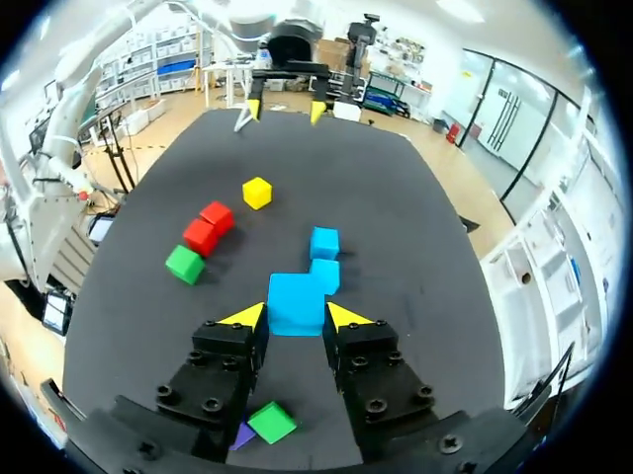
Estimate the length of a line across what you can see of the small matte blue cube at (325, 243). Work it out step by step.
True size ~ 3.3 cm
Opposite edges: (311, 243), (338, 243)
Size in the image = 338 - 311 = 27 px
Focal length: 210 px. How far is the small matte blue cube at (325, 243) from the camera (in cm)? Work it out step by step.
Depth = focal length * true size / size in the image = 210 * 3.3 / 27 = 25.7 cm
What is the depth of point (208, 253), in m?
0.244
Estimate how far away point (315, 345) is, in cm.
19.6
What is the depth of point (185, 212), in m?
0.283
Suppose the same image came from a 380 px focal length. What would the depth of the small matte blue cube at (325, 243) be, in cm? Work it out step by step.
Depth = focal length * true size / size in the image = 380 * 3.3 / 27 = 46.4 cm
